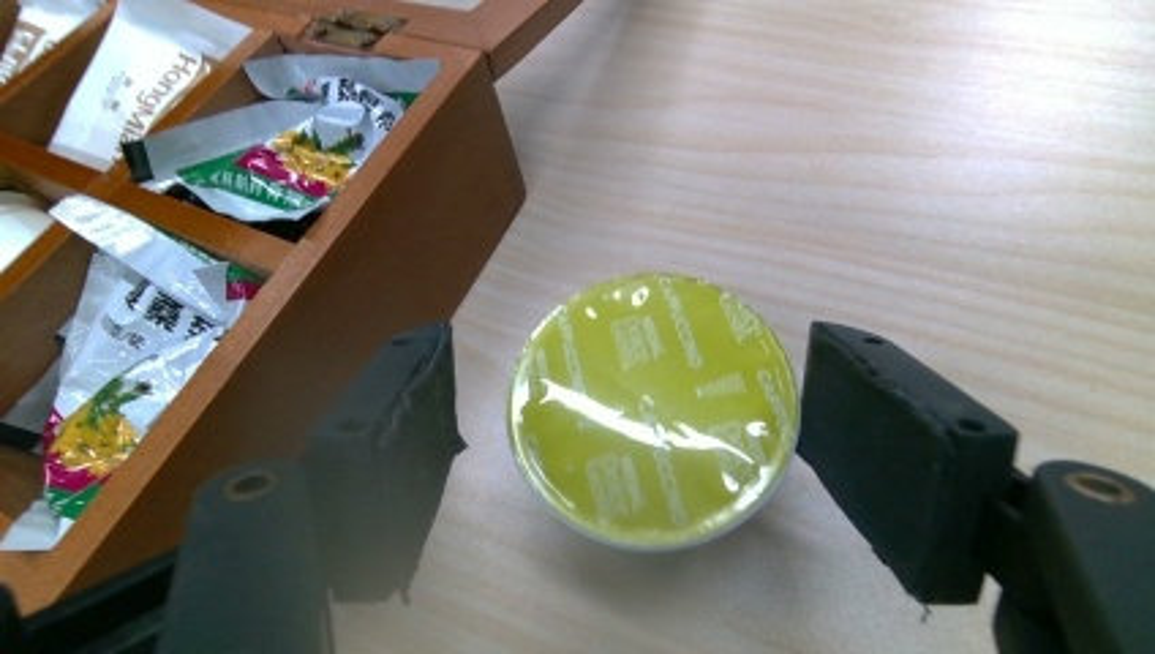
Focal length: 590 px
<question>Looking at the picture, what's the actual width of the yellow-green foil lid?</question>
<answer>About 4.4 cm</answer>
